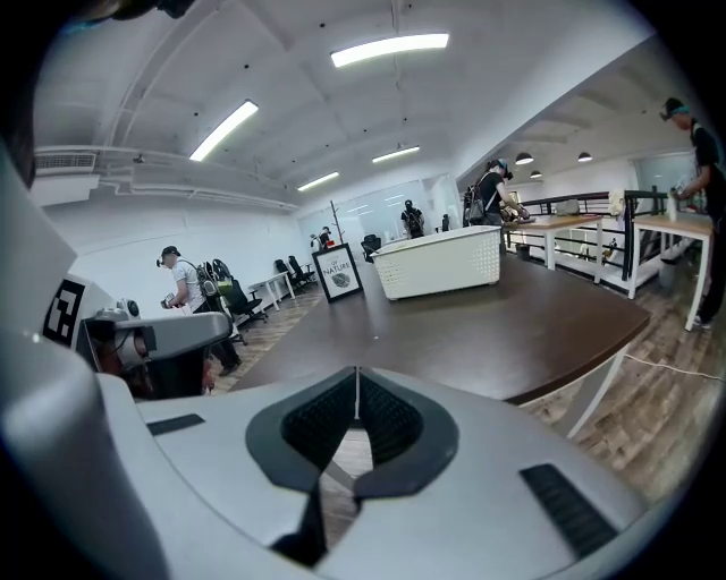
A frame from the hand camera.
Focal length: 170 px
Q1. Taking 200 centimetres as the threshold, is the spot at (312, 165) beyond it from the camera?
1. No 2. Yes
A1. 2. Yes

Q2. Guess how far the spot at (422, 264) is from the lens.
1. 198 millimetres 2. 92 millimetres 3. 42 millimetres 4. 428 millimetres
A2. 4. 428 millimetres

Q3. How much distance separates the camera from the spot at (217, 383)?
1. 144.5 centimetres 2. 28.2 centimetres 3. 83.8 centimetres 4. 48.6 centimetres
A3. 1. 144.5 centimetres

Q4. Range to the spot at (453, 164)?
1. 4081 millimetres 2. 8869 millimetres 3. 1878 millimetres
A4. 1. 4081 millimetres

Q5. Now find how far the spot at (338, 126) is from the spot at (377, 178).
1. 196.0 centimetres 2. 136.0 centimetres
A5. 1. 196.0 centimetres

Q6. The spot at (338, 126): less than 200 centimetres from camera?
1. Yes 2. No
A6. 2. No

